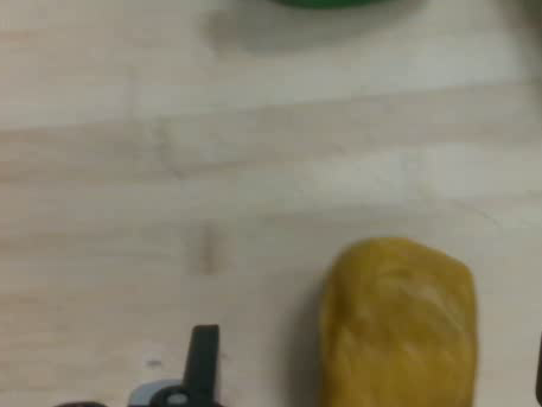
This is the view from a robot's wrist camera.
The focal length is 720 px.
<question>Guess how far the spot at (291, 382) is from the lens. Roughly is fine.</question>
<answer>11 in</answer>
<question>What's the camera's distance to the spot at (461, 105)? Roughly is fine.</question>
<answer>12 in</answer>
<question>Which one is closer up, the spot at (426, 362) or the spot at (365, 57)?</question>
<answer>the spot at (426, 362)</answer>
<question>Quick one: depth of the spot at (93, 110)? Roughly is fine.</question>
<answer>13 in</answer>
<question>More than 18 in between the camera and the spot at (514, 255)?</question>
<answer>no</answer>
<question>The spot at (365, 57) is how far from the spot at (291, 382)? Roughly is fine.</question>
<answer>6 in</answer>
